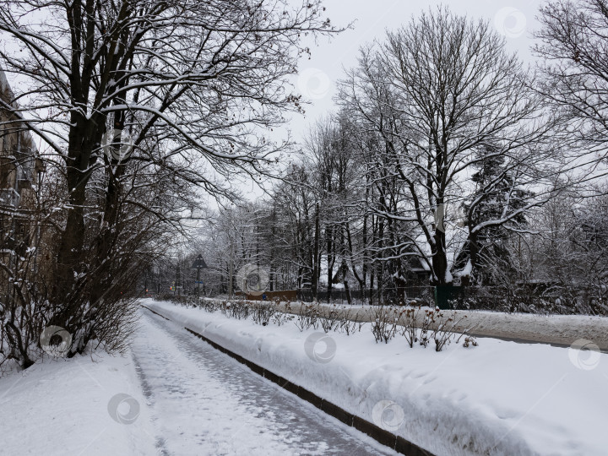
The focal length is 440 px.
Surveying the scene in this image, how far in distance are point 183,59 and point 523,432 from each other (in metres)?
9.64

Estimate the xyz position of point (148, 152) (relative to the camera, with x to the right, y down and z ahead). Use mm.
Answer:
(-3767, -1828, 10541)

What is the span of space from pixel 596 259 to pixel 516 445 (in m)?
14.8

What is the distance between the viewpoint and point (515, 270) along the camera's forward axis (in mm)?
19433

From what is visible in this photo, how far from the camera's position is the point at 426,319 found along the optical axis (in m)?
7.72

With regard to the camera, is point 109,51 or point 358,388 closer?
point 358,388

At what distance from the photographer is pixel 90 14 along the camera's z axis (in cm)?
862

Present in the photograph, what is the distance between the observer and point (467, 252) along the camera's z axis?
30.9m

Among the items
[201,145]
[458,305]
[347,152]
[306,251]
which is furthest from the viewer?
[306,251]

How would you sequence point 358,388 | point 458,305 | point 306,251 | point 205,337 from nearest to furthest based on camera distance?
point 358,388
point 205,337
point 458,305
point 306,251

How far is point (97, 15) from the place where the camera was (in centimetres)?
975

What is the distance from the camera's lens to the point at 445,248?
23.2 metres

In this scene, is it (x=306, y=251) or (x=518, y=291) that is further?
(x=306, y=251)

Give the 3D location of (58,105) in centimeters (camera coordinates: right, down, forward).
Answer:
(-443, -222, 785)

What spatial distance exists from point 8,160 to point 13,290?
12.1ft

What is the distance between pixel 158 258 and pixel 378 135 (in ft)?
60.0

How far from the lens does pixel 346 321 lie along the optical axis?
9.71 meters

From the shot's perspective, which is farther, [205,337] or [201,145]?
[205,337]

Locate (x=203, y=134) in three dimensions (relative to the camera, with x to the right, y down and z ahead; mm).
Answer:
(-2561, -2389, 11168)

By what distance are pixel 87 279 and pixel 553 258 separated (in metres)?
17.9

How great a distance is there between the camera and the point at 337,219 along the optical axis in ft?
86.7

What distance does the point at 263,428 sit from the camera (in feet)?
17.6

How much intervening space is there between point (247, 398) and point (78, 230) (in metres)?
3.99
